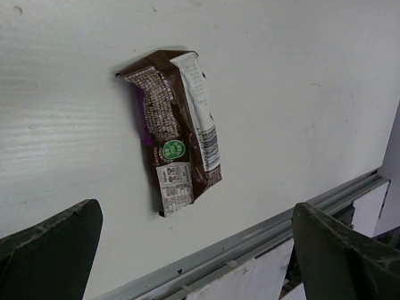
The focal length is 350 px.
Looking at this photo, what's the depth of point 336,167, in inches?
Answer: About 20.4 inches
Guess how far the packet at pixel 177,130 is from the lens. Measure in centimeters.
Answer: About 23.5 centimeters
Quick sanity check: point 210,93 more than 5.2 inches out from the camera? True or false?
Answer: True
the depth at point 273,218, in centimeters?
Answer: About 41.9 centimeters
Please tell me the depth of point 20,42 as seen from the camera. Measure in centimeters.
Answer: About 17.6 centimeters
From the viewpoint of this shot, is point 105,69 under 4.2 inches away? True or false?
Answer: False
